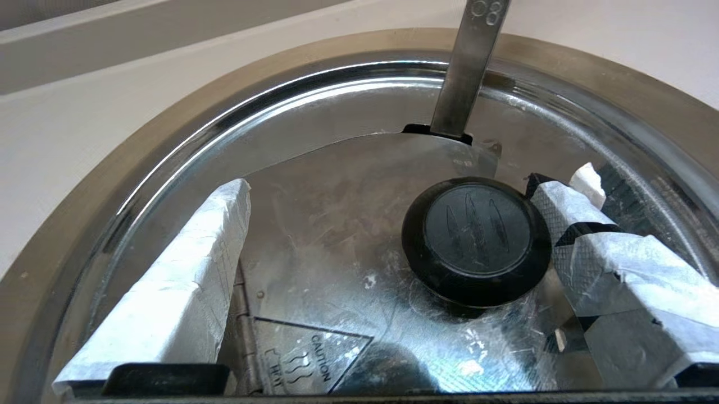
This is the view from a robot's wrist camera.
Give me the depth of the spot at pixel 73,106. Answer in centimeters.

19.8 cm

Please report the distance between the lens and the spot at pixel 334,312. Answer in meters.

0.124 m

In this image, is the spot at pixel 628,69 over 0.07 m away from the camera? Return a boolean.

True

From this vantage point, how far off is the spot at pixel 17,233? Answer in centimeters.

15.6 cm

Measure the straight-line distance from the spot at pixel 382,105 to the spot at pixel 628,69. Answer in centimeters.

11.0 cm

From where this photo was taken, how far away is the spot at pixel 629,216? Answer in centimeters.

13.3 cm

